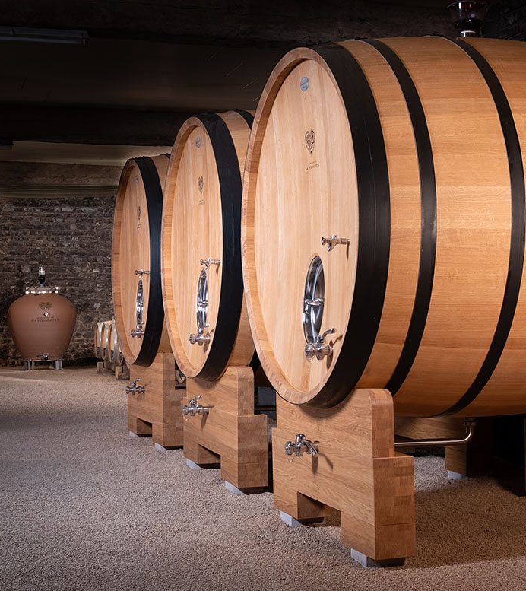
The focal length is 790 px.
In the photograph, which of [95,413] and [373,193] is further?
[95,413]

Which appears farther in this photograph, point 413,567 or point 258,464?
point 258,464

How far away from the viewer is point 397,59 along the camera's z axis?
2.27 m

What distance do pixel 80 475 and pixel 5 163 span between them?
8.04 m

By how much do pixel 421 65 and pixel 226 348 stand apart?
1507 mm

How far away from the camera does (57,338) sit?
1018 centimetres

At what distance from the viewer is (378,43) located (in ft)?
7.80

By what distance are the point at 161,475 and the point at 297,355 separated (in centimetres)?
130

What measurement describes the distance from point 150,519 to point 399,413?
975 mm

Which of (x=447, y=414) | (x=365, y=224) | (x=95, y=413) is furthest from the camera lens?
(x=95, y=413)

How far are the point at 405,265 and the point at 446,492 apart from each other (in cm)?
136

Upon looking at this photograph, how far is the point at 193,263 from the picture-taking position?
3.81 meters

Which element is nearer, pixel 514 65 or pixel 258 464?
pixel 514 65

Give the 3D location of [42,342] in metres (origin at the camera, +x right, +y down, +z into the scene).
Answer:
(-2.81, 0.60, 10.11)

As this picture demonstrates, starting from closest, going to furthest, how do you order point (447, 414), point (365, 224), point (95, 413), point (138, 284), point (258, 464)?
point (365, 224) → point (447, 414) → point (258, 464) → point (138, 284) → point (95, 413)

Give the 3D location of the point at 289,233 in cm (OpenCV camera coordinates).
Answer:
(9, -21, 267)

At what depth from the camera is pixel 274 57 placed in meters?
6.63

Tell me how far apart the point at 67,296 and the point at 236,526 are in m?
8.99

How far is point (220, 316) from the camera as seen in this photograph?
3.28m

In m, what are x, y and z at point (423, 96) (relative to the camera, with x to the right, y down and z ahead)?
(0.44, -0.55, 2.18)

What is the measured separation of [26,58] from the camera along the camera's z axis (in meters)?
6.52

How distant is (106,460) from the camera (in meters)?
3.90

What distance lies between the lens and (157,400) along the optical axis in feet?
14.0
